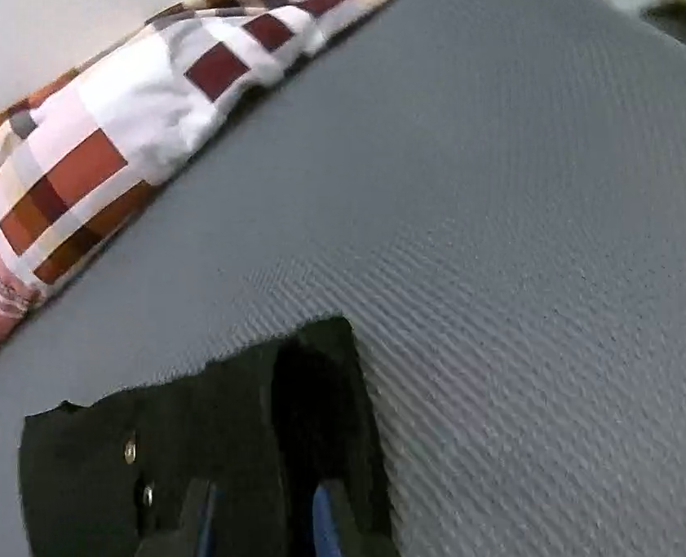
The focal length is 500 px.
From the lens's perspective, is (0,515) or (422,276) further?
(0,515)

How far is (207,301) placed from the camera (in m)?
0.354

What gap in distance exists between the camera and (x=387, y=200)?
1.026 ft

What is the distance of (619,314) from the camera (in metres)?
0.195

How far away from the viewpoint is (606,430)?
0.171 m

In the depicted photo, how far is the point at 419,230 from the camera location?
284mm

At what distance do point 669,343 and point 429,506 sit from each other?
0.123 meters

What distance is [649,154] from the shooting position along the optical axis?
0.749ft

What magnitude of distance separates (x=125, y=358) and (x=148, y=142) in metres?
0.199

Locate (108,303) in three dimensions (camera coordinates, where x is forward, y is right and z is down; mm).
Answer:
(439, -220, 19)

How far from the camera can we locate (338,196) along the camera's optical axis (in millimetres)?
340

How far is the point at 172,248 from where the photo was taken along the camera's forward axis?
1.395ft

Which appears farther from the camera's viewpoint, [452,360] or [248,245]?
[248,245]

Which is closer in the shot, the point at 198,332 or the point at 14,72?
the point at 198,332

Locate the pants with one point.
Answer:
[83,481]

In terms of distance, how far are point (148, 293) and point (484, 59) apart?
334mm

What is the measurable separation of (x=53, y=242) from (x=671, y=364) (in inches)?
20.11

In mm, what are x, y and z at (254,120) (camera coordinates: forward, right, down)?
(476, -82, -158)
